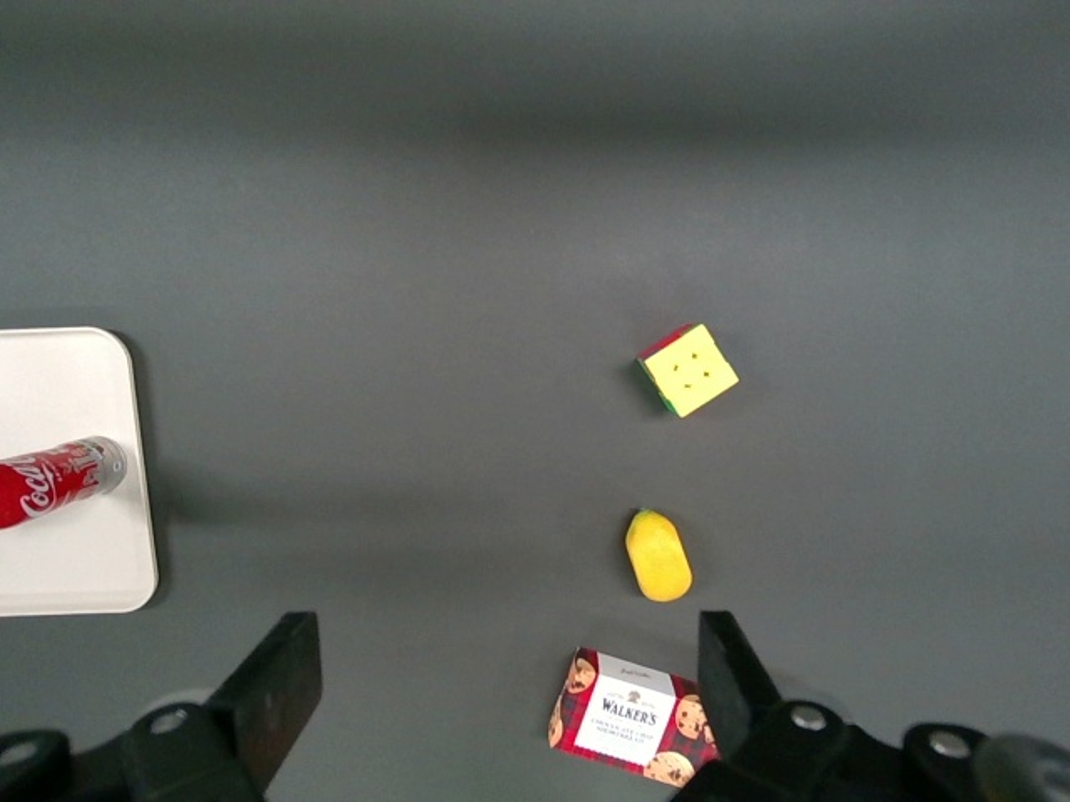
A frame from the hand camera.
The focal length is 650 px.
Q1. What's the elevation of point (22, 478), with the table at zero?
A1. about 10.8 cm

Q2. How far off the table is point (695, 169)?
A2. about 0.0 cm

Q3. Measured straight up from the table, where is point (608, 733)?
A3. about 4.1 cm

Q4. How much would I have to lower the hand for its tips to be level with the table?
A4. about 43.2 cm

